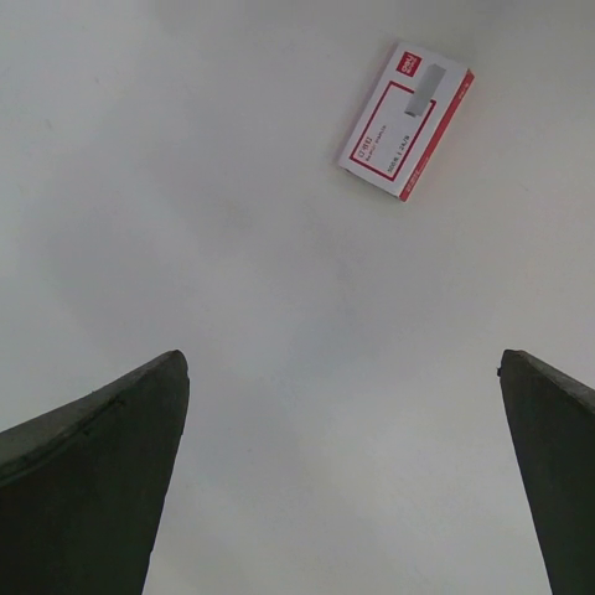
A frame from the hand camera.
The red-and-white box @ (425, 83) sits 25.7 centimetres from the camera.
The estimate for the length of the red-and-white box @ (425, 83) is 6.8 centimetres.
